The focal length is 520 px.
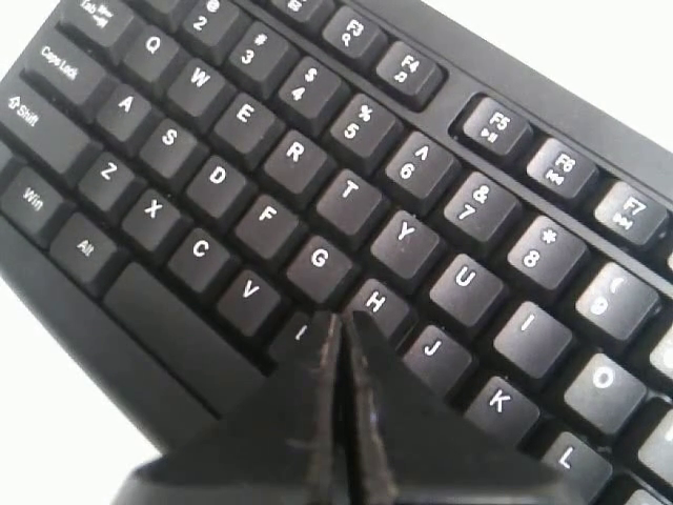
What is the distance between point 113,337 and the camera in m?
0.15

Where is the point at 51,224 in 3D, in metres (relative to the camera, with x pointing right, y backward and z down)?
(-0.086, -0.158, -0.002)

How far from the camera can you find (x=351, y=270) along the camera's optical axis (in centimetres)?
13.7

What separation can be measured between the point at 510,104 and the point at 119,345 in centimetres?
12.8

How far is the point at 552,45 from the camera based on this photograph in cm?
15.7

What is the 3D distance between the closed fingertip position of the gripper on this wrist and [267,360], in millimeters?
28

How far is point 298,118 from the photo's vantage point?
0.480ft

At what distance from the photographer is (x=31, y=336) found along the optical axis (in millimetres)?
171

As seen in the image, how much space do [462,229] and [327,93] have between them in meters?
0.05

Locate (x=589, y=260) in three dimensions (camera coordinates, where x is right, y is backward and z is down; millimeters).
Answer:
(62, -127, 7)

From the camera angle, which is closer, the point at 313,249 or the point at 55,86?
the point at 313,249

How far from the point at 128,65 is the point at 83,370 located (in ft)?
0.31

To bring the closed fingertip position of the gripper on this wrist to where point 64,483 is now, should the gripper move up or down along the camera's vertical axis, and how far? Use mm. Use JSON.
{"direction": "down", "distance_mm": 45}

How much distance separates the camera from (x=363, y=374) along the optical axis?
0.09m

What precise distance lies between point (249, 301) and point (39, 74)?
0.331 feet

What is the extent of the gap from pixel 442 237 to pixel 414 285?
0.01m

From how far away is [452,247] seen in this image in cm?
13.5

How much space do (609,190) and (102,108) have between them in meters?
0.14

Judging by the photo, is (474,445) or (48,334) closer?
(474,445)

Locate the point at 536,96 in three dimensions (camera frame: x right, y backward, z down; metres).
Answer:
(0.053, -0.137, -0.035)

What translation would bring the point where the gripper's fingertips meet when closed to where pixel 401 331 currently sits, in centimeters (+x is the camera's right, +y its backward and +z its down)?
(1.5, -1.2, -0.8)

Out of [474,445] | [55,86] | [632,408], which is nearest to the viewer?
[474,445]

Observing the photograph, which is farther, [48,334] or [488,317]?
[48,334]

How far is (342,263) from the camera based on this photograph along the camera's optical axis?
0.14 m

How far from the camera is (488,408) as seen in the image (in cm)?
12.5

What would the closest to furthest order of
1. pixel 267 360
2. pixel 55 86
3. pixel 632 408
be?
pixel 632 408 → pixel 267 360 → pixel 55 86

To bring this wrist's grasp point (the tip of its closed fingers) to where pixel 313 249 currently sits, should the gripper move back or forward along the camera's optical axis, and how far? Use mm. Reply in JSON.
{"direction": "forward", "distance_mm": 19}
